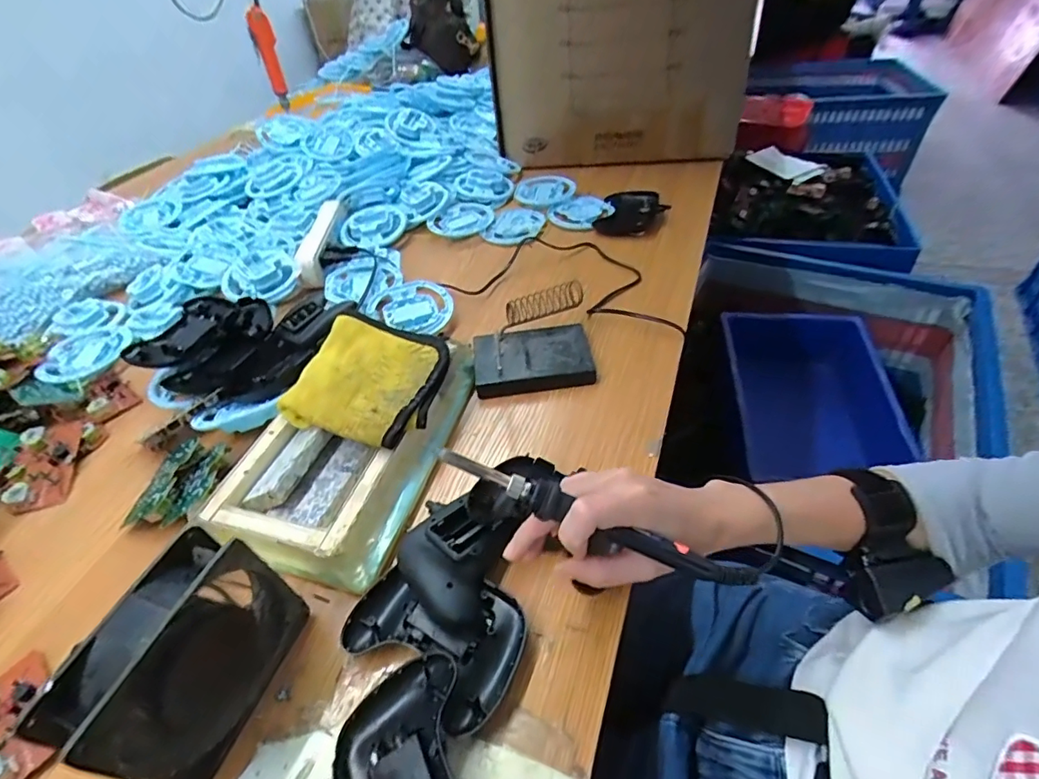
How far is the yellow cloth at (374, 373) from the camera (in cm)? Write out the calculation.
Opposite edges: (292, 385), (425, 427)
Physical span ≈ 13.7 cm
Span in the image = √((425 − 292)² + (427 − 385)²) = 139 px
Focal length ≈ 500 px
Distance = focal length × physical span / span in the image = 500 × 13.7 / 139 = 49.3 cm
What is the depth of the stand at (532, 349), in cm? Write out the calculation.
Opposite edges: (474, 369), (591, 349)
Physical span ≈ 13.3 cm
Span in the image = √((591 − 474)² + (369 − 349)²) = 119 px
Distance = focal length × physical span / span in the image = 500 × 13.3 / 119 = 55.9 cm
